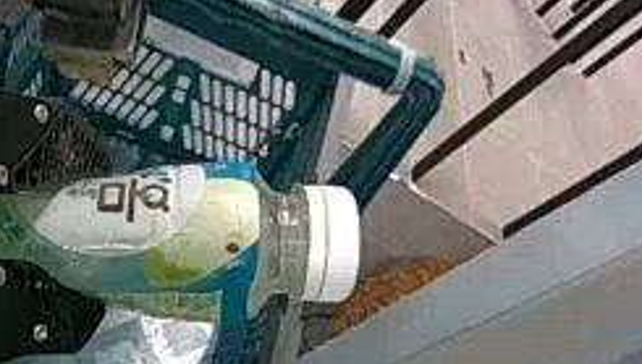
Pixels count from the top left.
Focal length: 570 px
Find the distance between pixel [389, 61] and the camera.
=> 19.6 cm
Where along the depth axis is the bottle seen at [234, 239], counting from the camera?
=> 15.0 cm
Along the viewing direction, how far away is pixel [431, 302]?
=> 29.4 cm
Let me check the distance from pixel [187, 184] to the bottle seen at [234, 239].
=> 2.0 cm
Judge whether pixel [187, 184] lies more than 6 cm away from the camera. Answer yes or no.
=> yes
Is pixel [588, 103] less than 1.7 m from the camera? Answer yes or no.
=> no
